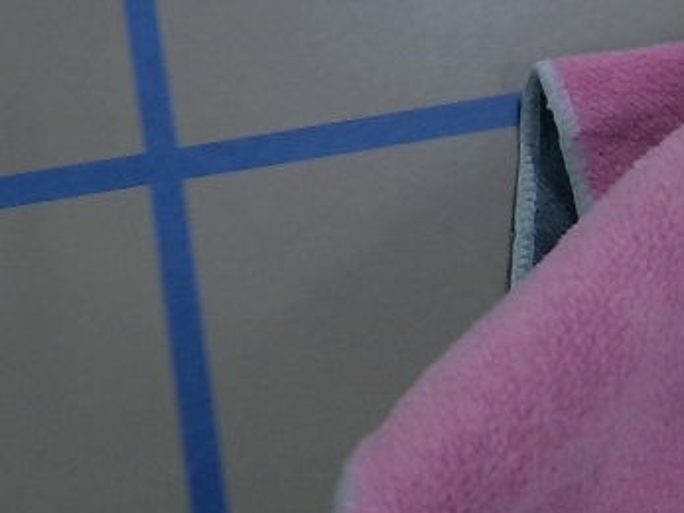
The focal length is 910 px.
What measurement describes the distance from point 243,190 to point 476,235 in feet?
0.22

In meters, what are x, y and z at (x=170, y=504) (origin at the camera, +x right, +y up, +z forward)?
(-0.045, -0.065, 0.238)

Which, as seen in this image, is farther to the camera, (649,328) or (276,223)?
(276,223)

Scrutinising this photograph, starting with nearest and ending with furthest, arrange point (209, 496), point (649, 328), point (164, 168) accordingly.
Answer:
point (649, 328) → point (209, 496) → point (164, 168)

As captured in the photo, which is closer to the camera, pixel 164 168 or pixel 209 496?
pixel 209 496

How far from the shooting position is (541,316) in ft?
0.62

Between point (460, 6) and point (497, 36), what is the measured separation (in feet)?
0.05

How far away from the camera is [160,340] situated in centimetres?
24.8

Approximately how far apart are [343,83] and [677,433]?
0.13m

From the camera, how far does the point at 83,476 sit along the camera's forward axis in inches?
9.42

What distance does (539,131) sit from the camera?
0.25 metres

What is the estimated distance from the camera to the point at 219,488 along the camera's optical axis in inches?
9.42

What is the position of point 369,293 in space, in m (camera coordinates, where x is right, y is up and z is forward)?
(0.007, -0.010, 0.253)

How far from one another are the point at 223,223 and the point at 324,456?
0.228ft

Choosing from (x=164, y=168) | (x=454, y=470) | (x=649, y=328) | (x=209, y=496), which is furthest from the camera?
(x=164, y=168)

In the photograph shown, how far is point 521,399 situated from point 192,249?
10.9 centimetres

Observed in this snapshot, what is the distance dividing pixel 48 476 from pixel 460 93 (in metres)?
0.16

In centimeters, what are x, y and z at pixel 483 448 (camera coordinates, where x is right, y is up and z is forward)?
(2.6, -3.6, 17.8)

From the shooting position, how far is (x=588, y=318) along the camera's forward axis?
19.0 centimetres

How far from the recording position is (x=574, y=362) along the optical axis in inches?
7.41

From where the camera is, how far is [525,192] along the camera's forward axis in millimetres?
253

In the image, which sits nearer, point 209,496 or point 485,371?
point 485,371

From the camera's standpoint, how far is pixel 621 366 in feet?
0.64
